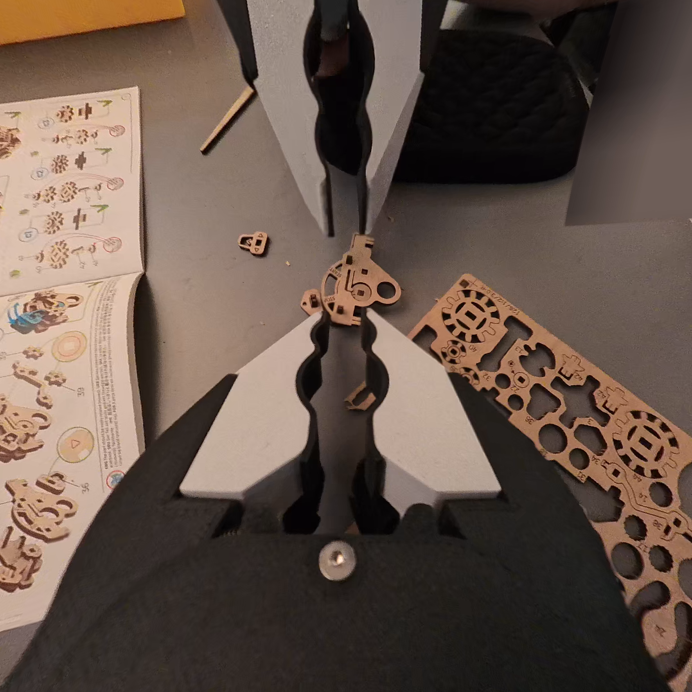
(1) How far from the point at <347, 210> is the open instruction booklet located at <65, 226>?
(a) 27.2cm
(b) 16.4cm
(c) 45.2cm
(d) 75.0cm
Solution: b
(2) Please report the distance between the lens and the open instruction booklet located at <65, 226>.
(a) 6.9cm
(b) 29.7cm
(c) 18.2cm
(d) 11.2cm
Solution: c
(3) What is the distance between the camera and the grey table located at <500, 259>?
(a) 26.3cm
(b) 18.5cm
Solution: b
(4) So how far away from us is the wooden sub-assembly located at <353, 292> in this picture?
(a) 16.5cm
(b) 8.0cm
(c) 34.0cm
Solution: a
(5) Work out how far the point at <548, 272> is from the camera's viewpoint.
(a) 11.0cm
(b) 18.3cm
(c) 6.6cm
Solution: b
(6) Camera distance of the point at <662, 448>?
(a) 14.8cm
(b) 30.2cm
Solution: a
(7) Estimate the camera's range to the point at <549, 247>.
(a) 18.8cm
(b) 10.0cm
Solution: a
